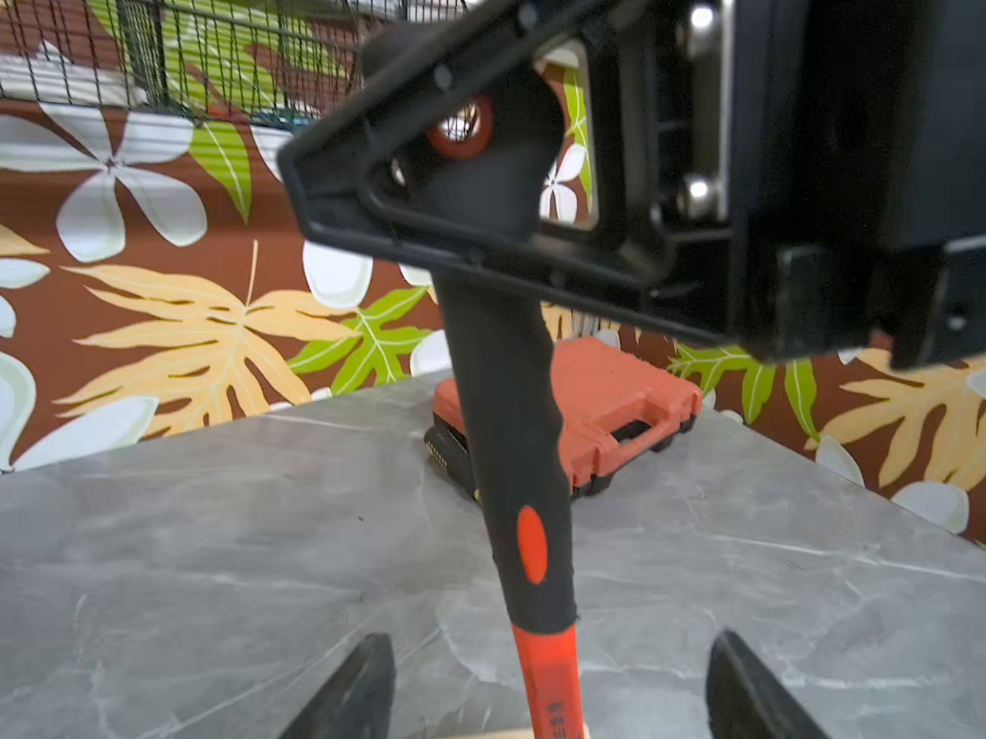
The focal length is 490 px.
How far does the orange tool case at column 626, row 405 sit from the gripper fingertips?
Answer: 0.450 meters
